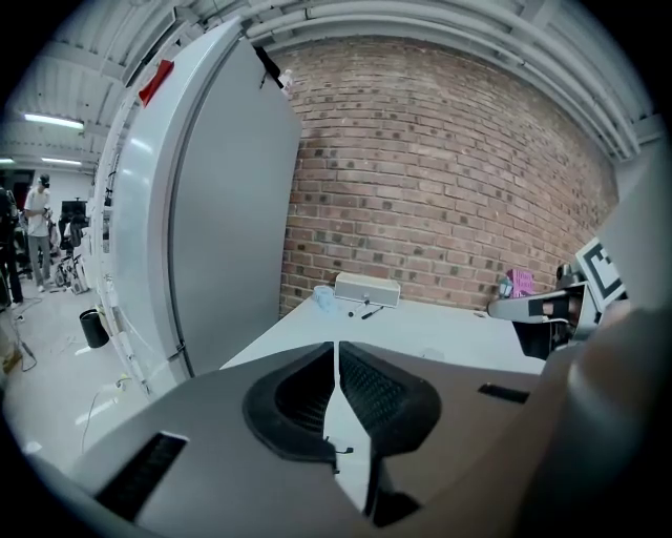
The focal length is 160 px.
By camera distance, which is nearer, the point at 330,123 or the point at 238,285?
the point at 238,285

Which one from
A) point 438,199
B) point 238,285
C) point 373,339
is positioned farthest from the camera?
point 438,199

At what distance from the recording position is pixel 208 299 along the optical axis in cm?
33.6

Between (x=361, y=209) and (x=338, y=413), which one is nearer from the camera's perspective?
(x=338, y=413)

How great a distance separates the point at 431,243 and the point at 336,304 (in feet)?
1.631

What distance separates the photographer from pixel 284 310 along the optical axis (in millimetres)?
819

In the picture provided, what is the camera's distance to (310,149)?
681mm

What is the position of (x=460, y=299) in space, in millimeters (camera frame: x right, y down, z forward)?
(600, 161, 634)

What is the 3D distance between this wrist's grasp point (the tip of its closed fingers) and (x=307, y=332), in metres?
0.275

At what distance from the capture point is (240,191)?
384mm

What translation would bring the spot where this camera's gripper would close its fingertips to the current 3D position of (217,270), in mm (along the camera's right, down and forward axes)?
(-313, -43, 249)

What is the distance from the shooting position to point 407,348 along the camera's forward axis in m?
0.330

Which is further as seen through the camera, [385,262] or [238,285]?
[385,262]

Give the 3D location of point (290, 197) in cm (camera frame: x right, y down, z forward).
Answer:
(-22.0, -34.4, 73.2)

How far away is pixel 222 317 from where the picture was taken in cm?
38.8

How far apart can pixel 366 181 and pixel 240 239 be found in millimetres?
566

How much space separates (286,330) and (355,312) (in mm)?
215

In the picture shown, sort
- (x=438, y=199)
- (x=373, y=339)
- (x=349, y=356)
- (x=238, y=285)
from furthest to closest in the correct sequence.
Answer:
(x=438, y=199) → (x=238, y=285) → (x=373, y=339) → (x=349, y=356)

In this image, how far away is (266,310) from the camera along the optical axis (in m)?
0.629

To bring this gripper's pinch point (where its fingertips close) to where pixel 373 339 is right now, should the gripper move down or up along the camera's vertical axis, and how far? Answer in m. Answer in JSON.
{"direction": "down", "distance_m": 0.125}

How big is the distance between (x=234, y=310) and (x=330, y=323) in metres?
0.303

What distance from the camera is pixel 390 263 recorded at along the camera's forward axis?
0.684 m

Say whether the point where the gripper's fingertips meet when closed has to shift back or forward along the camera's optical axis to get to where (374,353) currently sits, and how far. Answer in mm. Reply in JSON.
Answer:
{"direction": "back", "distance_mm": 23}

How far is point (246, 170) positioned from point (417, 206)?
0.665m

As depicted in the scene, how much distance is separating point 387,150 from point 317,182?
0.361m

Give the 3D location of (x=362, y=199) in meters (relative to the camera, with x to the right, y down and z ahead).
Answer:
(0.124, -0.300, 0.670)

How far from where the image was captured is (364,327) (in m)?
0.412
